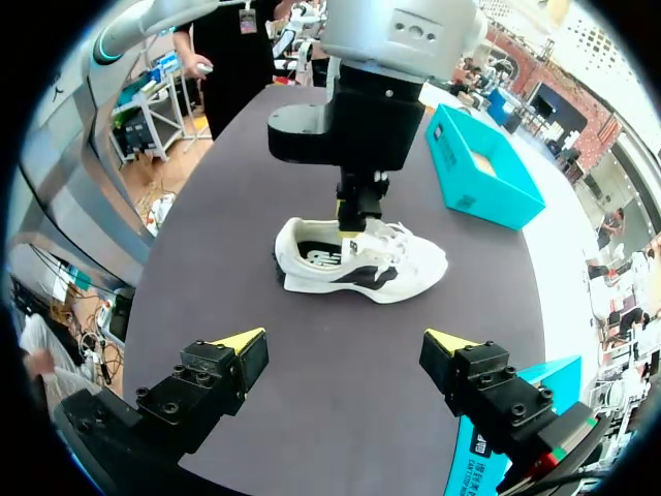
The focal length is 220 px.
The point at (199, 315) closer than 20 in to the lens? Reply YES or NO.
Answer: YES
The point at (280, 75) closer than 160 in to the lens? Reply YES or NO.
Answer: YES
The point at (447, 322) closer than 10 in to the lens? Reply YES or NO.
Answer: NO
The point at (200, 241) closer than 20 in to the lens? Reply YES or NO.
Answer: YES
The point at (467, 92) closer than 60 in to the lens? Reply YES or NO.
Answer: NO
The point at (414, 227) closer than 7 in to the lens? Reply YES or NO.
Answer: NO
